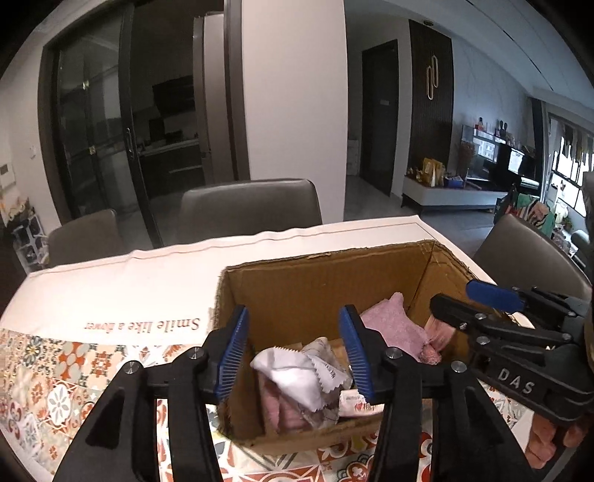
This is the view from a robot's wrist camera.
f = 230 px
Compute the depth of the point at column 472, row 270 in camera coordinates. (in meters) Just the number.
=> 0.39
Depth to the point at column 313, row 116, please. (in meters) Just the number.
=> 1.10
Given the point at column 315, row 383 and the point at column 339, row 336, return the one closer to the camera.
=> point at column 315, row 383
How much depth separates the point at column 278, row 175 from the point at column 352, row 179 (meters)? Just the number.
=> 2.02
